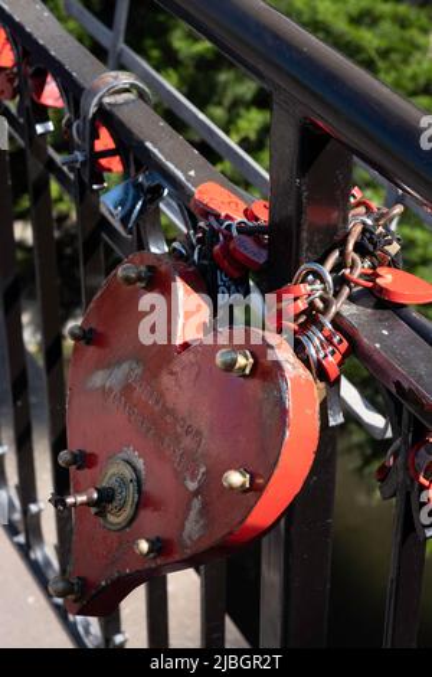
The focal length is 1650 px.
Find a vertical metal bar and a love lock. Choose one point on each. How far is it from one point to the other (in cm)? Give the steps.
Vertical metal bar: at (313, 507), depth ≈ 134.3 cm
Love lock: at (174, 434), depth ≈ 123.9 cm
Difference across the image ≈ 12.8 cm
Depth difference = 134.3 - 123.9 = 10.4 cm
Straight-line distance = sqrt(difference across the image^2 + depth difference^2) = sqrt(12.8^2 + 10.4^2) = 16.5 cm
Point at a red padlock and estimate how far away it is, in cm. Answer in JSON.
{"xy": [218, 203], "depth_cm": 133.2}
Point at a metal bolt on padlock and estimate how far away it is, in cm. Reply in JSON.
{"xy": [84, 499], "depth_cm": 131.7}
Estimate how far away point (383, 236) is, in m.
1.229
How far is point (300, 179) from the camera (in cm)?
124.1
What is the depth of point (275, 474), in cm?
112.5
